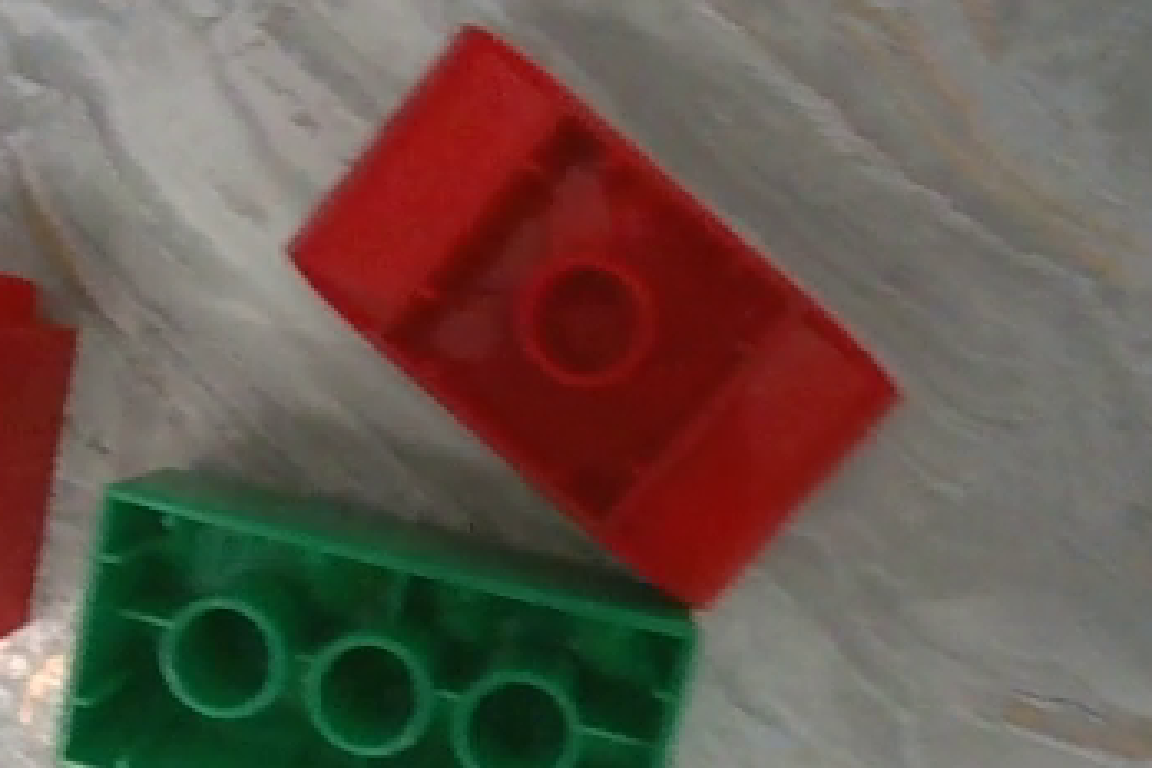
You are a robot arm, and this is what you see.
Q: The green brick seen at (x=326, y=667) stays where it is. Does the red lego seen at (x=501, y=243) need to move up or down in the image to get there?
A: down
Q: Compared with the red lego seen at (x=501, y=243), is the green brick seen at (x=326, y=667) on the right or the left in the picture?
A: left
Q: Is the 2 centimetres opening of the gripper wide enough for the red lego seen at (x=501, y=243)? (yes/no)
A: No.
